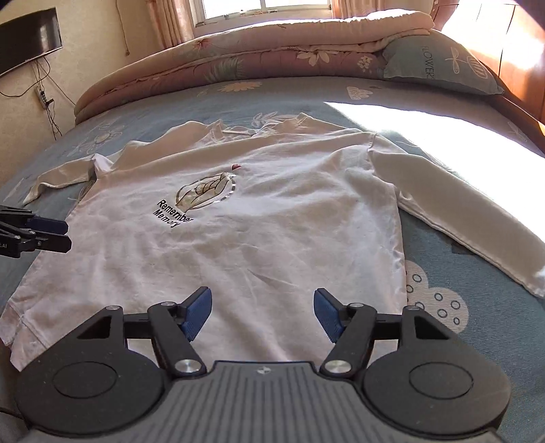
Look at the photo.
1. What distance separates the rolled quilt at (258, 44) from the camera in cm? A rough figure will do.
75 cm
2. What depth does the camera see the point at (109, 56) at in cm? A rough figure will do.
163 cm
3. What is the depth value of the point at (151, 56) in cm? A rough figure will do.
89 cm
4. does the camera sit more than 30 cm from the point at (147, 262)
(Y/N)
N
